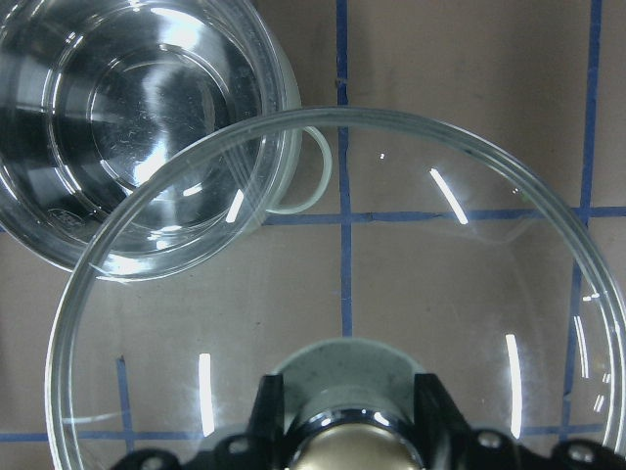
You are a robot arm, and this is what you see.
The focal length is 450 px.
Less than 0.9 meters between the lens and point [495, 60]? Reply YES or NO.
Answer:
YES
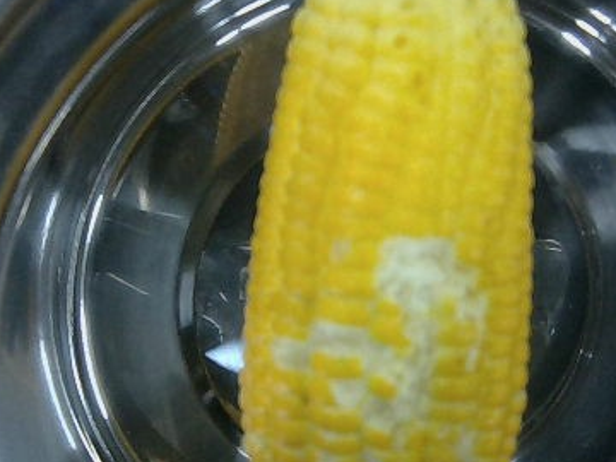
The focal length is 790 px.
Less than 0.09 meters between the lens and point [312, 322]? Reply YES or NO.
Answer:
NO
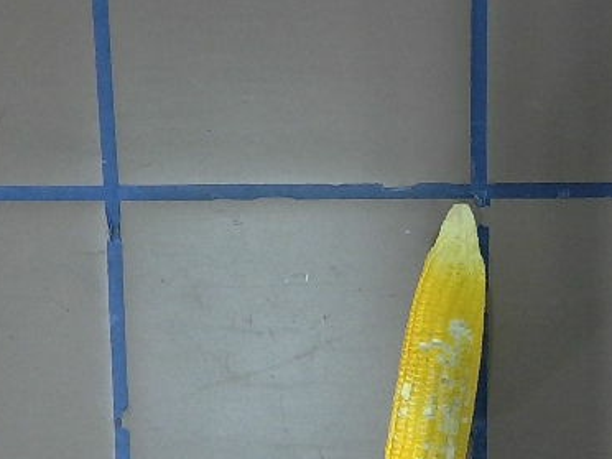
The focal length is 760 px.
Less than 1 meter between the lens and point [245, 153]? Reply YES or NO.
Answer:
YES
